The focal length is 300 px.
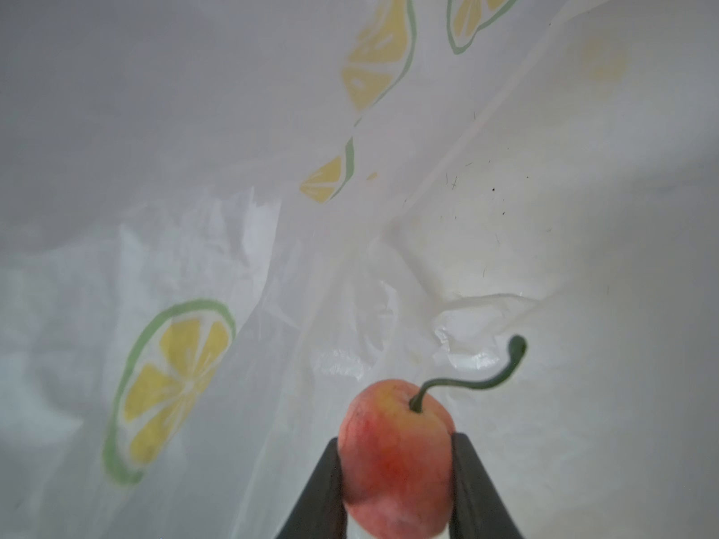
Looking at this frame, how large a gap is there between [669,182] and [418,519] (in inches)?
7.05

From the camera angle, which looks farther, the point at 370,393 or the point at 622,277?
the point at 622,277

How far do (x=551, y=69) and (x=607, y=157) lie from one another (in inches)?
2.87

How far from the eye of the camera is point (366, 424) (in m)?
0.080

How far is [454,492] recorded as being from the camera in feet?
0.246

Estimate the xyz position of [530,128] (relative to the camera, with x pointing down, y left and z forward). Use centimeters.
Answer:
(-8.9, -11.6, 19.8)

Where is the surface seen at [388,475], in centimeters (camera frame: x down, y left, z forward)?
(4.7, -0.7, 7.2)

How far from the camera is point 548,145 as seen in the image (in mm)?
187

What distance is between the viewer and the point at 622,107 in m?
0.158

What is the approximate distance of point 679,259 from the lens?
131 millimetres

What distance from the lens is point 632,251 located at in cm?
14.5

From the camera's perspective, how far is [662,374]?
129 millimetres

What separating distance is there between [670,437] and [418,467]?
0.445 feet

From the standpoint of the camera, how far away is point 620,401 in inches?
5.51

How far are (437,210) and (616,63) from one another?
0.436 ft

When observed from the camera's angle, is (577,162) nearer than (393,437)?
No

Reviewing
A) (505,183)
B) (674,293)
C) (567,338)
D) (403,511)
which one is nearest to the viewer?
(403,511)
